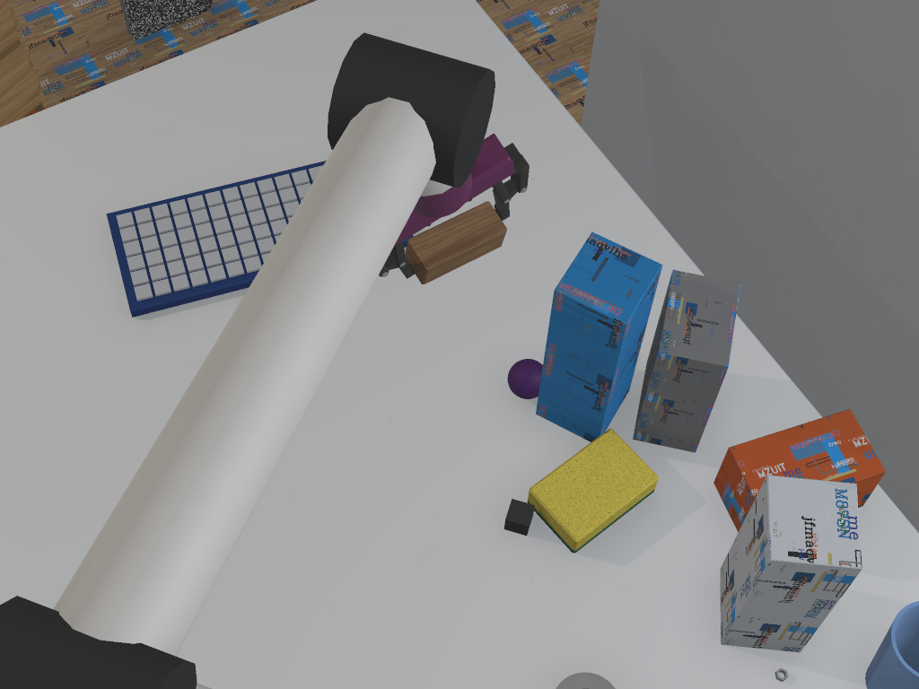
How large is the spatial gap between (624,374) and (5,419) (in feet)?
1.96

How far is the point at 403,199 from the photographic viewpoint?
2.400 ft

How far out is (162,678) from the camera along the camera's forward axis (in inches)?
20.97

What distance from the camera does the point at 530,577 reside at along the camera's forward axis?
1223mm

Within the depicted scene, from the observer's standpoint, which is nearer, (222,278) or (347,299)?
(347,299)

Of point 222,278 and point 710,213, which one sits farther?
point 710,213

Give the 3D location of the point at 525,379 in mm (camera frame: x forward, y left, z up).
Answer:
(1289, -64, -34)

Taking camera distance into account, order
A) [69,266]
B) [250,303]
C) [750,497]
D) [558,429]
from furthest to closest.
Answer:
[69,266] → [558,429] → [750,497] → [250,303]

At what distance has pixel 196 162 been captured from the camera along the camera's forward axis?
1465mm

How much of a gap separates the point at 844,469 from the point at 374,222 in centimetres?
65.4

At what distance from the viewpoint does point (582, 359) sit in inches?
46.64

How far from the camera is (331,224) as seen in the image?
0.70 metres

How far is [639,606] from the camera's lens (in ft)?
3.97

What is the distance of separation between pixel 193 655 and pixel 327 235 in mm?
611

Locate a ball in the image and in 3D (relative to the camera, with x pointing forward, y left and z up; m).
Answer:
(525, 379), at (1.289, -0.064, -0.033)

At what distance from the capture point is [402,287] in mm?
1385

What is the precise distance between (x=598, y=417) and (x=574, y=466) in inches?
1.98

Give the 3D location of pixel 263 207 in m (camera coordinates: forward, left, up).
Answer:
(1.418, 0.208, 0.145)
